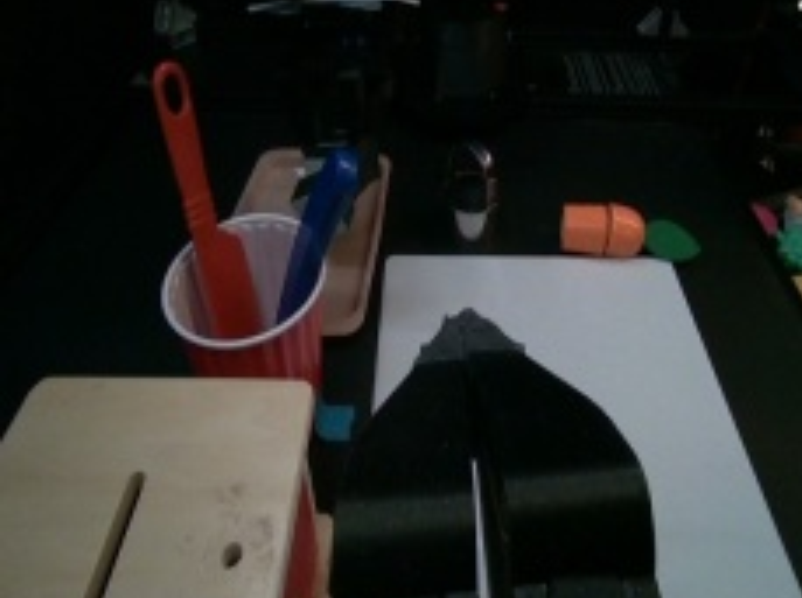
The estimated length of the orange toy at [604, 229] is 6.5 cm.
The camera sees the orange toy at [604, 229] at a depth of 41.7 cm.
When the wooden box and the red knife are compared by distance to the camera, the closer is the wooden box.
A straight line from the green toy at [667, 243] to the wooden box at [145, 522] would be 38.6 cm long.
